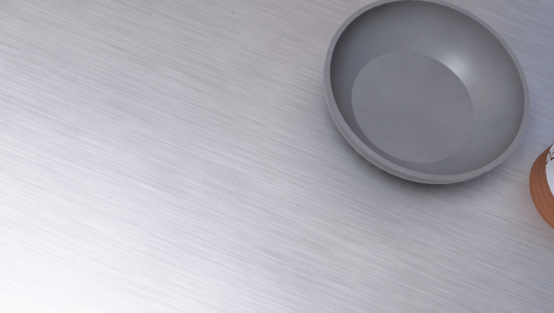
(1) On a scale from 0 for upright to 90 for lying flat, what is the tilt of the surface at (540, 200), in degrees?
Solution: 0
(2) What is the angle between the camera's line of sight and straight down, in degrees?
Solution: 25
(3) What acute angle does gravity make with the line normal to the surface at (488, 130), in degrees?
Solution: 41
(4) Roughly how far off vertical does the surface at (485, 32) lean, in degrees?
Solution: 8
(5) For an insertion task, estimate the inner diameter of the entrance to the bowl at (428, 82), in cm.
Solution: 8.4
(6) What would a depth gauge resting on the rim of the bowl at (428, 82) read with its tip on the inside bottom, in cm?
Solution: 2.0
